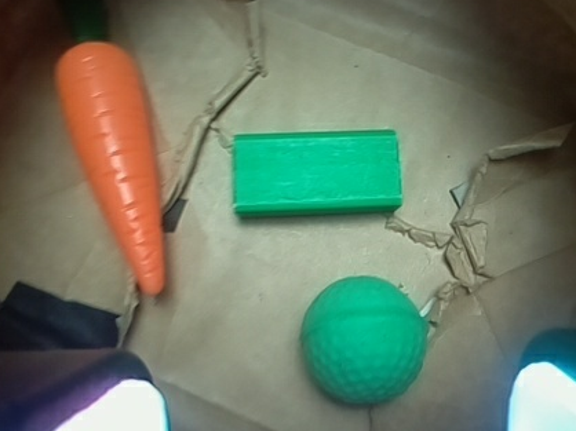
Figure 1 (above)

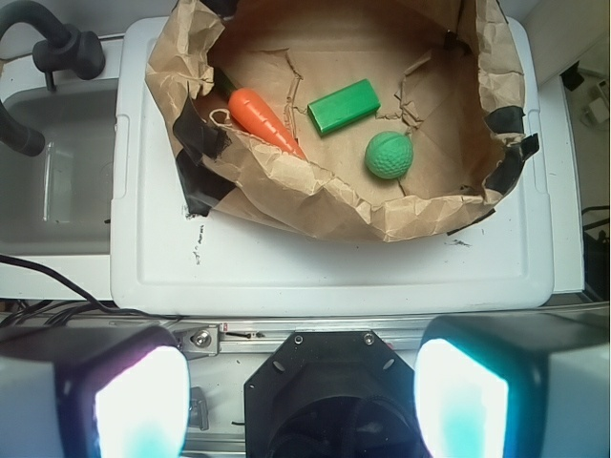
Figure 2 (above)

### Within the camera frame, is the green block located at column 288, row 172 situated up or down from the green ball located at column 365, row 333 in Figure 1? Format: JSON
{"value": "up"}

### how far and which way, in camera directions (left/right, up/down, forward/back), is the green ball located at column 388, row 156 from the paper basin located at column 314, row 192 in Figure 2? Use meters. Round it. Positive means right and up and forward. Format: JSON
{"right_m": 0.07, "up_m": 0.04, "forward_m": 0.08}

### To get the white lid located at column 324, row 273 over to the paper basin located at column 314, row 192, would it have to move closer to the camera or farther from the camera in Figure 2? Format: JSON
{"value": "closer"}

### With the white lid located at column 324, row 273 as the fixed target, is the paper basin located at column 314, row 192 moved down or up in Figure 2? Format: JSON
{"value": "down"}

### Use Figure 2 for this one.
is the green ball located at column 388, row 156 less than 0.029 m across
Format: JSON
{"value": false}

